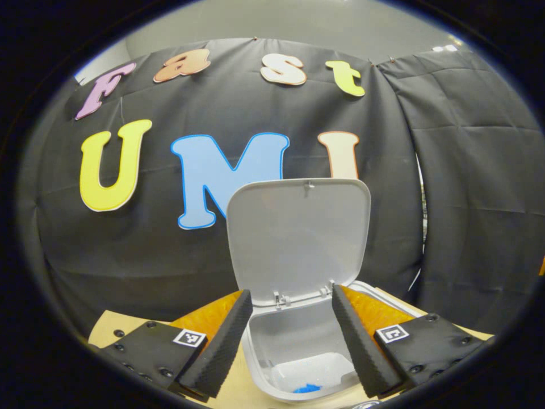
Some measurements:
Operator: What's the distance to point [152, 163] from the camera position, in inches?
Robot: The distance between the lens and point [152, 163] is 20.1 inches.
Operator: Say how far point [430, 188] is from point [274, 265]. Report lengths in inches.
Robot: As the crow flies, point [430, 188] to point [274, 265] is 34.9 inches.
Operator: How far does point [430, 188] lie from the point of view of this shot, in inches?
Robot: Looking through the camera, point [430, 188] is about 25.3 inches away.
Operator: how far away is point [443, 234] from the camera in this shot
Report lengths in inches.
Robot: Point [443, 234] sits 21.8 inches from the camera.
Operator: Which object lies further away from the lens, point [274, 265] or point [213, 271]?
Robot: Between point [274, 265] and point [213, 271], the greater distance from the camera belongs to point [213, 271].
Operator: If you measured straight from point [275, 108] to point [152, 163] with a ruler, what would you get, in inches?
Robot: The distance from point [275, 108] to point [152, 163] is 19.7 inches.
Operator: What's the length of the vector from point [213, 271] to point [167, 91], in inches?
Robot: The estimated distance from point [167, 91] to point [213, 271] is 31.7 inches.
Operator: How far back from the lens is point [167, 91], in inches?
Robot: The camera sees point [167, 91] at a depth of 19.6 inches.
